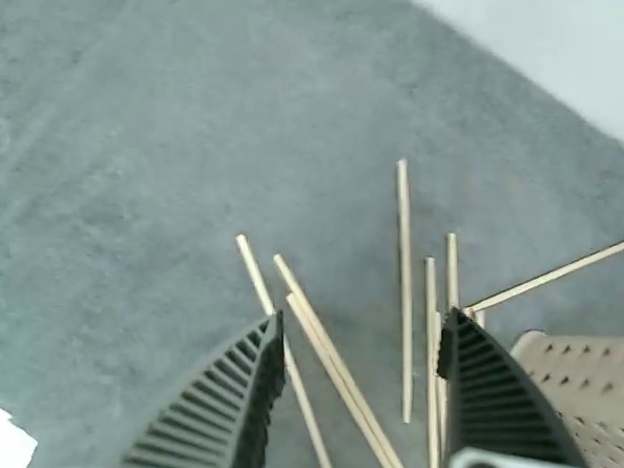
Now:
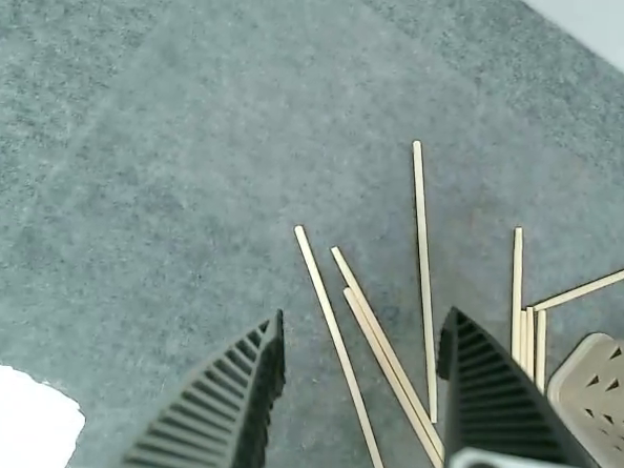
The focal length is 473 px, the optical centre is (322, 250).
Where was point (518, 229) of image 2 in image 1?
[451, 235]
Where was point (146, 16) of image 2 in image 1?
[90, 29]
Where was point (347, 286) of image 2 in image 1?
[291, 292]
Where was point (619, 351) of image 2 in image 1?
[554, 347]
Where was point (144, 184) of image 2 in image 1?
[85, 195]
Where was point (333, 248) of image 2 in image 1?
[276, 256]
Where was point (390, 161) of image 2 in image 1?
[332, 171]
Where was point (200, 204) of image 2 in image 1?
[142, 214]
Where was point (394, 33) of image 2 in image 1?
[333, 49]
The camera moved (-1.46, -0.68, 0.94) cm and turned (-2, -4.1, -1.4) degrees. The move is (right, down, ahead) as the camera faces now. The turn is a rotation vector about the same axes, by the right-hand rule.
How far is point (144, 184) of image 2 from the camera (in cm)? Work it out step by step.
Match in image 1: (85, 195)
Lens distortion: small
Without the rotation = (85, 195) rotated by (2, 4.1, 1.4) degrees = (126, 175)
Disparity in x = 126 - 144 = -18 px
Pixels from centre = 126 - 322 = -196 px
Depth = (focal length × move right - pixels from centre × move ahead) / disparity = (473 × (-1.46) - (-196) × 0.94) / (-18) = (-690.58 - (-184.24)) / (-18) = -506.34 / (-18) = 28.1 cm
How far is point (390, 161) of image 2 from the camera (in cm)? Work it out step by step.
Match in image 1: (332, 171)
Lens distortion: small
Without the rotation = (332, 171) rotated by (2, 4.1, 1.4) degrees = (368, 154)
Disparity in x = 368 - 390 = -22 px
Pixels from centre = 368 - 322 = 46 px
Depth = (focal length × move right - pixels from centre × move ahead) / disparity = (473 × (-1.46) - 46 × 0.94) / (-22) = (-690.58 - 43.24) / (-22) = -733.82 / (-22) = 33.4 cm
